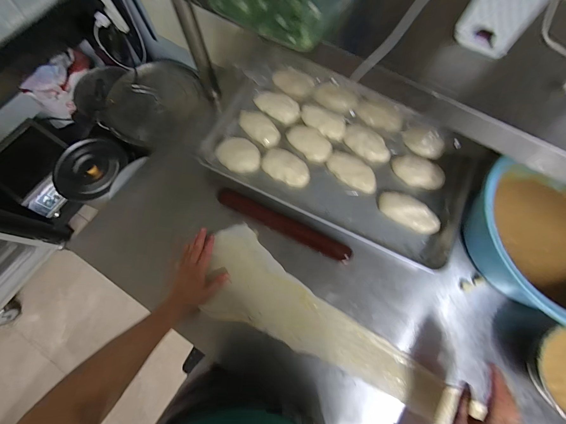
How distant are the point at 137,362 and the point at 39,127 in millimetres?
1661

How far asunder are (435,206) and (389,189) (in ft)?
0.376

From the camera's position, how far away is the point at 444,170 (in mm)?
640

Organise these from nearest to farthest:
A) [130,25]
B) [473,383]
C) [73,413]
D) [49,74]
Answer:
[73,413]
[473,383]
[130,25]
[49,74]

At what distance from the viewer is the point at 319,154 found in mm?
635

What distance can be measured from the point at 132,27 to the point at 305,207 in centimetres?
120.2

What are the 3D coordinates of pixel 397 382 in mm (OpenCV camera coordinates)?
(223, 331, 488)

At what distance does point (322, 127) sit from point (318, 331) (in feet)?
1.595

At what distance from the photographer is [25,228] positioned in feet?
4.063

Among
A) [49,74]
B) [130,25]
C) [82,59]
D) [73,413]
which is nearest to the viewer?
[73,413]

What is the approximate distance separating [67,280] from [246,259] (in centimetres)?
135.2

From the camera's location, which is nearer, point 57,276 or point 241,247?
point 241,247

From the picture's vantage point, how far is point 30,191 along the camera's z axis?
123.3 cm

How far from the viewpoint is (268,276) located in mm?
549

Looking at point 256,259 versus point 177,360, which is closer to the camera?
point 256,259

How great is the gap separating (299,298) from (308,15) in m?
0.488

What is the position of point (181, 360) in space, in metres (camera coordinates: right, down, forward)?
(-0.495, 0.721, 1.219)

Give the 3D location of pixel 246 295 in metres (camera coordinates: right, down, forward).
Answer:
(-0.077, 0.177, 0.534)

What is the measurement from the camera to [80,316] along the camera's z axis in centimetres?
135.8

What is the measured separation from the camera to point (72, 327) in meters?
1.337

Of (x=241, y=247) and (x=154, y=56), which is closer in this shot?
(x=241, y=247)

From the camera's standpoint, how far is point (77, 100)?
133.0 centimetres

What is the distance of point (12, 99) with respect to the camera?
1.386m
